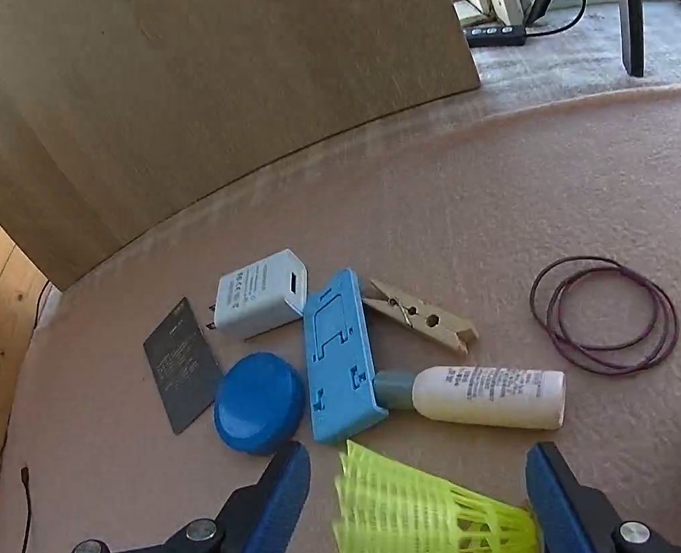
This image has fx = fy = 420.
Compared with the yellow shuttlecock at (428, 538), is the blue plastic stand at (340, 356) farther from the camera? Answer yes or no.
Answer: Yes.
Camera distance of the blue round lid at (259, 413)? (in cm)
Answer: Approximately 18.2 cm.
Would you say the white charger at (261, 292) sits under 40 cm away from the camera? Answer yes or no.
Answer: Yes.
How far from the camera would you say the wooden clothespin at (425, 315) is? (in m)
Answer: Approximately 0.167 m.
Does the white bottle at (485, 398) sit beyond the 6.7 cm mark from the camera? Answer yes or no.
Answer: Yes.
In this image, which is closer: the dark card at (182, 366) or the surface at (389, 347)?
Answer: The surface at (389, 347).
